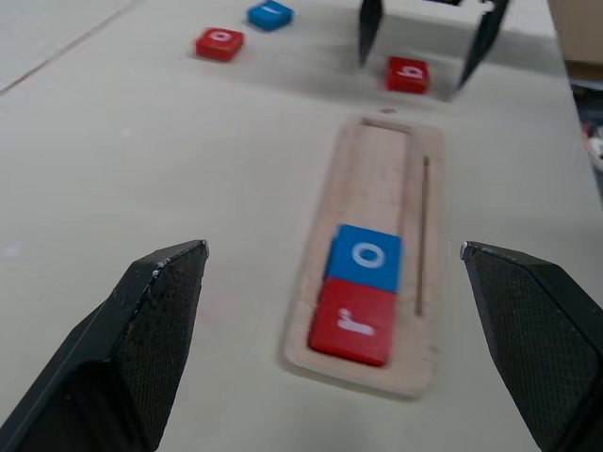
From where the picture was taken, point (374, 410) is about 135 mm away.
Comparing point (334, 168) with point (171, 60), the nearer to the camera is point (334, 168).
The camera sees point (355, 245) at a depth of 170 mm.
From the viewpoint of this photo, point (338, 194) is 194 mm away.
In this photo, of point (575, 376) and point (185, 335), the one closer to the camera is point (575, 376).
